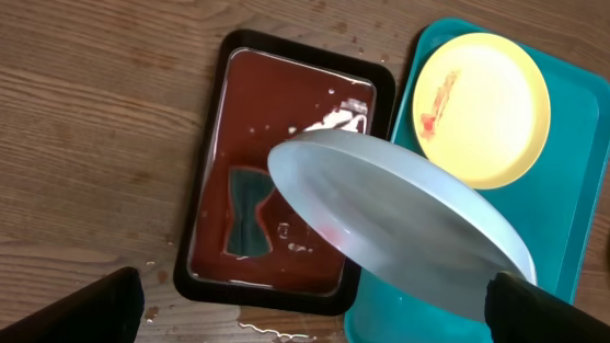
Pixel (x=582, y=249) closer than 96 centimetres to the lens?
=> yep
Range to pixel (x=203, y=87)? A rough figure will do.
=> 38 centimetres
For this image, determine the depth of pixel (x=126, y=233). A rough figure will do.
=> 37 centimetres
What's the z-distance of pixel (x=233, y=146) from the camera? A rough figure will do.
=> 38 centimetres
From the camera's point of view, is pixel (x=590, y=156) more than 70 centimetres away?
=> nope
